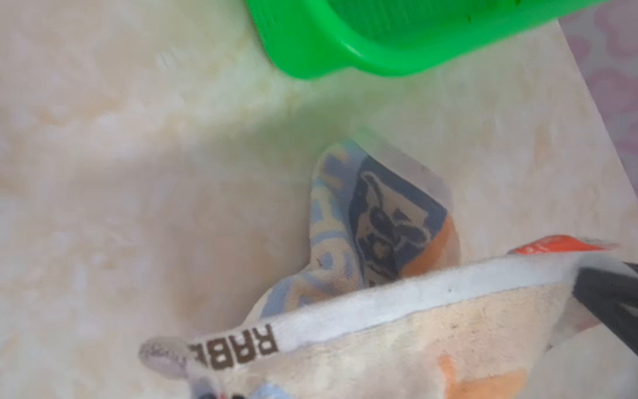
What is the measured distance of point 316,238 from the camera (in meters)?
0.287

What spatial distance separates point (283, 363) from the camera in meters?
0.129

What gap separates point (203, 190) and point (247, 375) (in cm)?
15.6

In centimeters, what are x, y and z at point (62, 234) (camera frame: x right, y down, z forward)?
(-14.8, 2.0, 20.0)

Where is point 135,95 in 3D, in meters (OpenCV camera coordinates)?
(-0.119, -0.064, 0.236)

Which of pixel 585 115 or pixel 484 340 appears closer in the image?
pixel 484 340

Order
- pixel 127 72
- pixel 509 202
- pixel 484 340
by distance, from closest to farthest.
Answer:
pixel 484 340, pixel 127 72, pixel 509 202

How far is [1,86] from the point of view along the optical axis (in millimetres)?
191

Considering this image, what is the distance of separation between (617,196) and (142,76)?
1.735 ft

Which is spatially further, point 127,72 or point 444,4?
point 444,4

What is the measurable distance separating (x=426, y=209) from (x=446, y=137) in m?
0.138

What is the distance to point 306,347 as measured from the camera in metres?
0.136

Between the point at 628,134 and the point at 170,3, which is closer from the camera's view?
the point at 170,3

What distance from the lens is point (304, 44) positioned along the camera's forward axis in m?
0.250

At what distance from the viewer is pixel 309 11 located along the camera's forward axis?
0.202 m

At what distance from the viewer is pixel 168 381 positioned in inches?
8.87

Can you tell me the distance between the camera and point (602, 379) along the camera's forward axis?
461 millimetres

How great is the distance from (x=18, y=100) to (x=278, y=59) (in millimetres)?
175

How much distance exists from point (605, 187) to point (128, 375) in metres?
0.527

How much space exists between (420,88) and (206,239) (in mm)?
242

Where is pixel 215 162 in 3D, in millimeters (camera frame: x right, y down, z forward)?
(-72, -24, 262)

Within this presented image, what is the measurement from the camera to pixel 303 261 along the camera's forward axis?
11.46 inches

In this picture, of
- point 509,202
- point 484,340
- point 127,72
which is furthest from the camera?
point 509,202
